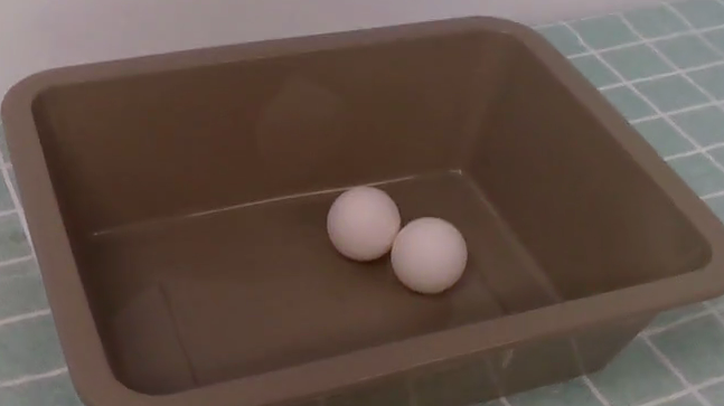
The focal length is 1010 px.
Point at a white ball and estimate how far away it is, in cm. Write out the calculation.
Location: (364, 216)
Edge pixels: (346, 257), (378, 189)
Apparent span = √((378 − 346)² + (257 − 189)²) = 75 px
Real span ≈ 4.1 cm
Depth = focal length × real span ÷ apparent span = 1010 × 4.1 ÷ 75 = 55.2 cm
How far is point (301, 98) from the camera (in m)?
0.550
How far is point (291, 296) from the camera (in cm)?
53.0
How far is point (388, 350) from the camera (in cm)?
39.1
